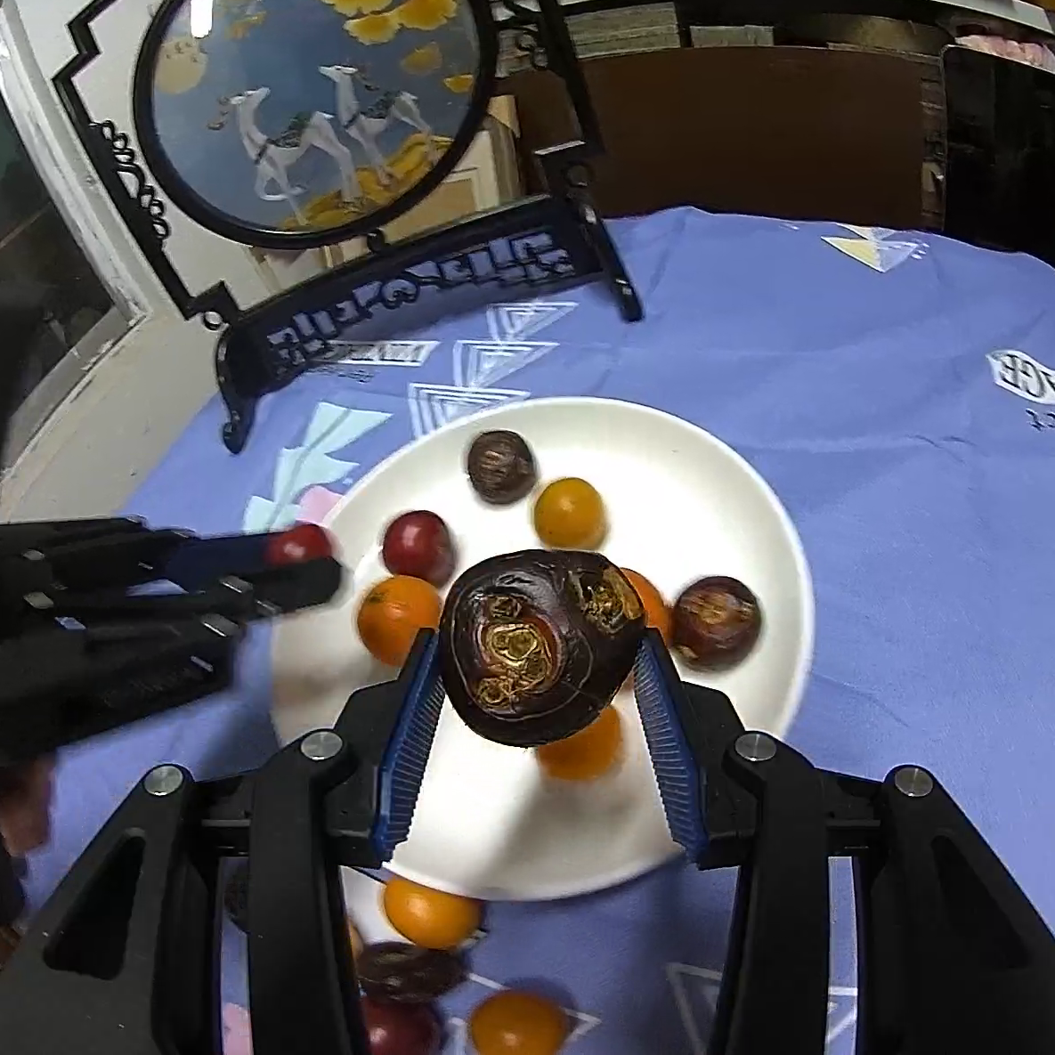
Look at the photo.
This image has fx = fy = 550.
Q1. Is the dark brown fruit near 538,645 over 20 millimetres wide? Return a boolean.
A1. true

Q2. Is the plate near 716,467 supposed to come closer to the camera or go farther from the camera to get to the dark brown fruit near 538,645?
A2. closer

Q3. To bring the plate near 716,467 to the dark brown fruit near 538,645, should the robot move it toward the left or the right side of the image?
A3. left

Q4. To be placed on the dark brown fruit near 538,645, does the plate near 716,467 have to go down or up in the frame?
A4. down

